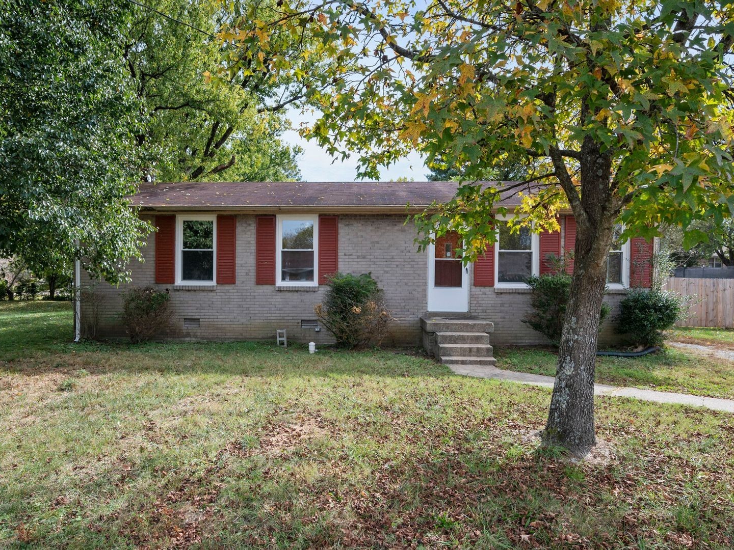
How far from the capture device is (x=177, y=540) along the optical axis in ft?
8.89

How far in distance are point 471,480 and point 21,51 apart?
302 inches

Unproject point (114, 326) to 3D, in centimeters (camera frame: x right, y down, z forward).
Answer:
(-587, 121, 1007)

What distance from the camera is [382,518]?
9.80 ft

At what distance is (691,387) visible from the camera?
6659 mm

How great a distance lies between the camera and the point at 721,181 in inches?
101

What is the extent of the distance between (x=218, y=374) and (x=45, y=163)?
3.75 m

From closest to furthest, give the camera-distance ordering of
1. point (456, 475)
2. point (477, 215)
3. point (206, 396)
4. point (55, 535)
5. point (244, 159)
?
1. point (55, 535)
2. point (456, 475)
3. point (477, 215)
4. point (206, 396)
5. point (244, 159)

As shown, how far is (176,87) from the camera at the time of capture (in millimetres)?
15366

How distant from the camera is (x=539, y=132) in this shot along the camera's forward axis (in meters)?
3.17

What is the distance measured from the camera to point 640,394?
614 cm

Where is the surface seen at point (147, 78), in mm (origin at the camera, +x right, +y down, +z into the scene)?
(-8077, -7209, 15892)

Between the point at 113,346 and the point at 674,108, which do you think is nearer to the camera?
the point at 674,108

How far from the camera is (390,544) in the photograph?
2.72m

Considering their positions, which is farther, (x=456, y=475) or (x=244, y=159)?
(x=244, y=159)

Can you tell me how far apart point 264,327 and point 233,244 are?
6.74 feet

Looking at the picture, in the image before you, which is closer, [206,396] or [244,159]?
[206,396]

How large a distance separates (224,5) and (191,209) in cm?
613

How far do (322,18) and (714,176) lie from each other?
3.34 meters

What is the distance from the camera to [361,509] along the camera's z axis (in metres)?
3.09

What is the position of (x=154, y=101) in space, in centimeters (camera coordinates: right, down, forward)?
(-772, -629, 1571)

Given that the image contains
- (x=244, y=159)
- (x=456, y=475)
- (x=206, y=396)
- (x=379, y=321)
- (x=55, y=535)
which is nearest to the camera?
(x=55, y=535)

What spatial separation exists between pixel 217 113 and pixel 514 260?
11.7m
